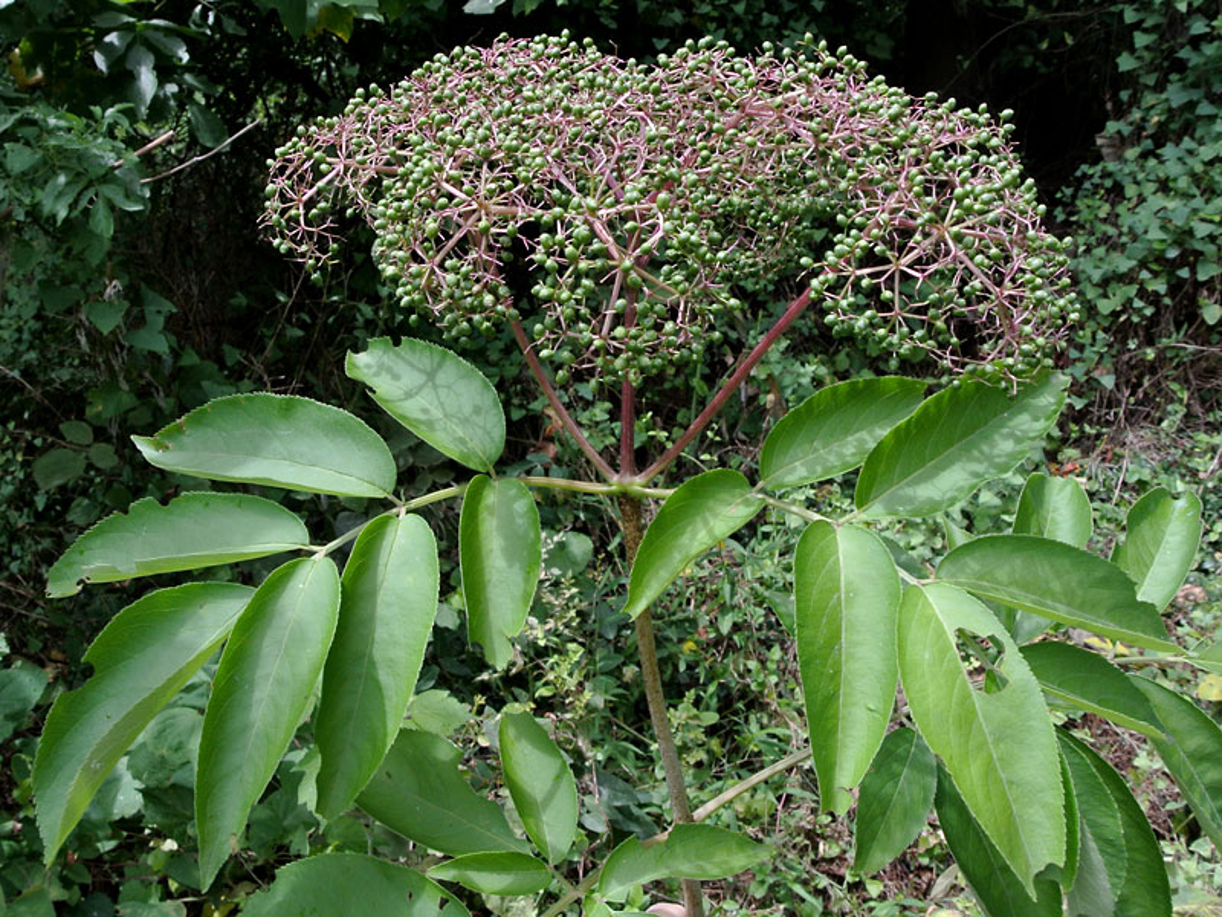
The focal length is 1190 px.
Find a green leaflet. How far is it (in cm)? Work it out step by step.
Pixel: (260, 699)
Opposite edges: (202, 885), (312, 558)
Size in the image = sqrt((312 - 202)^2 + (885 - 558)^2) = 345 px
Physical size ≈ 10.5 cm
Depth = focal length * physical size / size in the image = 1190 * 10.5 / 345 = 36.2 cm
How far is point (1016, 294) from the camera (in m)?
0.418
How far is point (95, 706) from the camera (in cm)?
36.7
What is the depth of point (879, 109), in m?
0.439
